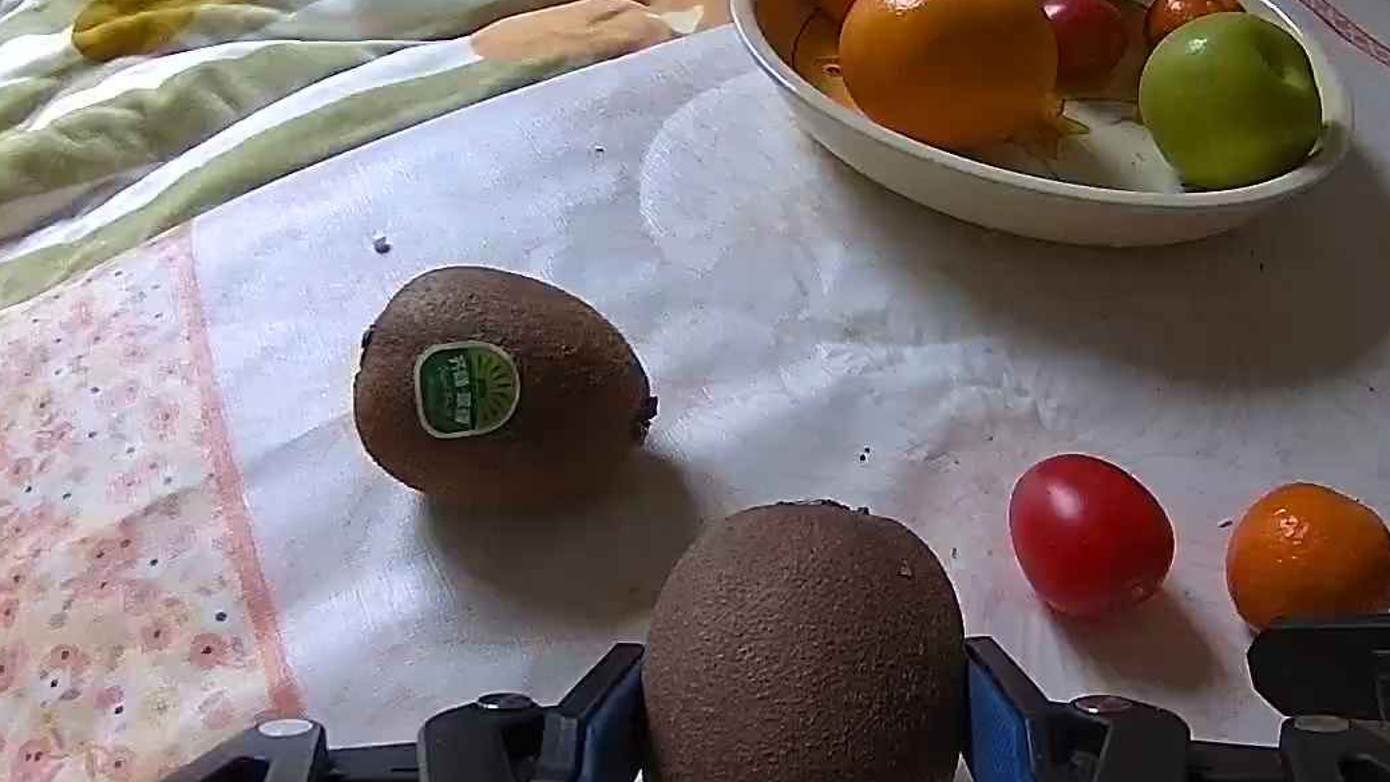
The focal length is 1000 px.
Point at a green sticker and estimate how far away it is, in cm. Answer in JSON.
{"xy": [501, 387], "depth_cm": 18.4}
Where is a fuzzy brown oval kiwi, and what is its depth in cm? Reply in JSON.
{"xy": [806, 707], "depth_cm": 12.3}
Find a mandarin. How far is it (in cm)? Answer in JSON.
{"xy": [1313, 552], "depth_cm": 17.5}
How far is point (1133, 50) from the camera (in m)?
0.323
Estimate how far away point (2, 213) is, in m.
0.530
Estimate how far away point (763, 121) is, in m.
0.298
